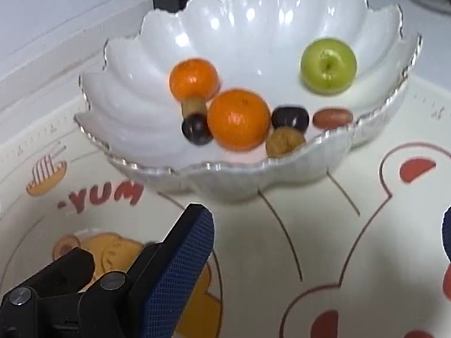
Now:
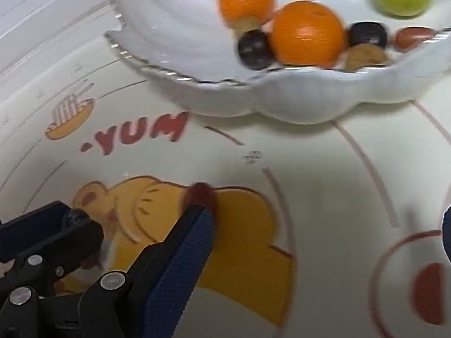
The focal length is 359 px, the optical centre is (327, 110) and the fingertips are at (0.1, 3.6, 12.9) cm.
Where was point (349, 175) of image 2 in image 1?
[269, 238]
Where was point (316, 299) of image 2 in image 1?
[238, 334]
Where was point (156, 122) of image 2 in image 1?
[118, 187]
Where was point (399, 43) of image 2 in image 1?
[316, 124]
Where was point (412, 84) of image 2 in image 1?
[324, 162]
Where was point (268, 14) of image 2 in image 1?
[211, 93]
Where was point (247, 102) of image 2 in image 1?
[185, 183]
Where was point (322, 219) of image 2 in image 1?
[245, 273]
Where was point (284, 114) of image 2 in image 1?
[216, 191]
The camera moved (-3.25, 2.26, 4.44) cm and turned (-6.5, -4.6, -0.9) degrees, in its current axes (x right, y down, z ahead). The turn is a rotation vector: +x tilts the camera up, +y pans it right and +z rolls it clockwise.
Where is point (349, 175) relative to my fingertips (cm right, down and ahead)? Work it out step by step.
In image 1: (269, 238)
Lens distortion: too large to triangulate
Depth by eye ≈ 18.5 cm
Right of the camera = (x - centre x) · depth / focal length = (349 - 327) · 18.5 / 359 = 1.1 cm
Down from the camera = (y - centre y) · depth / focal length = (175 - 110) · 18.5 / 359 = 3.3 cm
Offset = (right, down, depth) - fingertips = (1.1, 3.3, 18.5) - (0.1, 3.6, 12.9) = (1.0, -0.3, 5.6) cm
Between the fingers? no
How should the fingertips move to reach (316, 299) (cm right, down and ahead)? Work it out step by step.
In image 1: (238, 334)
Lens distortion: too large to triangulate
Depth by eye ≈ 14.0 cm
Right of the camera ≈ -0.5 cm
Down from the camera ≈ 8.2 cm
Offset = (right, down, depth) - fingertips = (-0.5, 8.2, 14.0) - (0.1, 3.6, 12.9) = (-0.6, 4.6, 1.1) cm
Between the fingers? no
